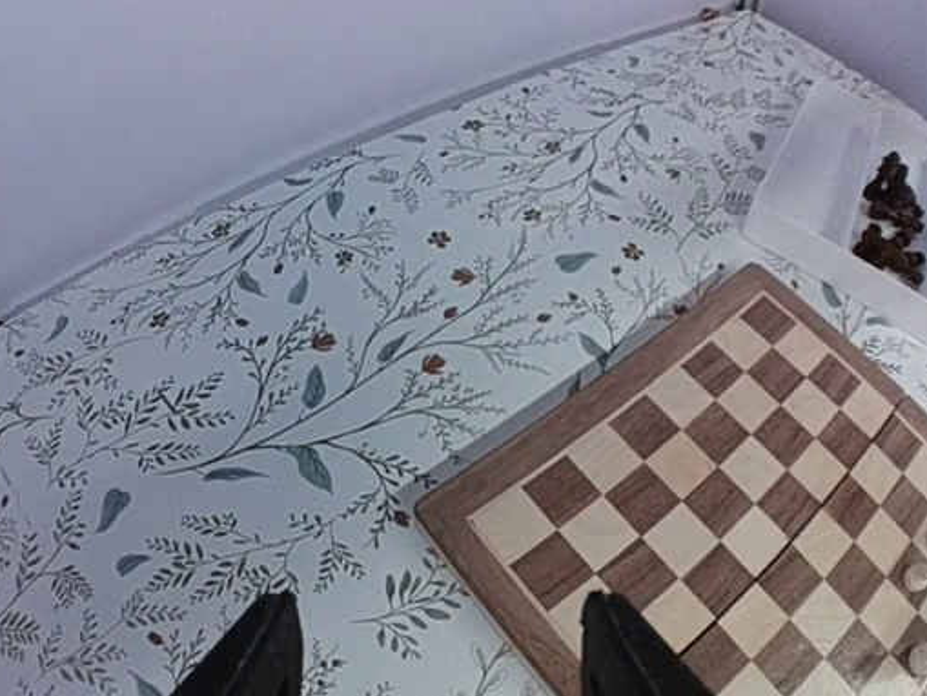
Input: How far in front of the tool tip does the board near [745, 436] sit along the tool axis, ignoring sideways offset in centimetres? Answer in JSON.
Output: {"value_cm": 19.3}
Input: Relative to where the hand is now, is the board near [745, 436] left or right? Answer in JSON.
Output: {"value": "right"}
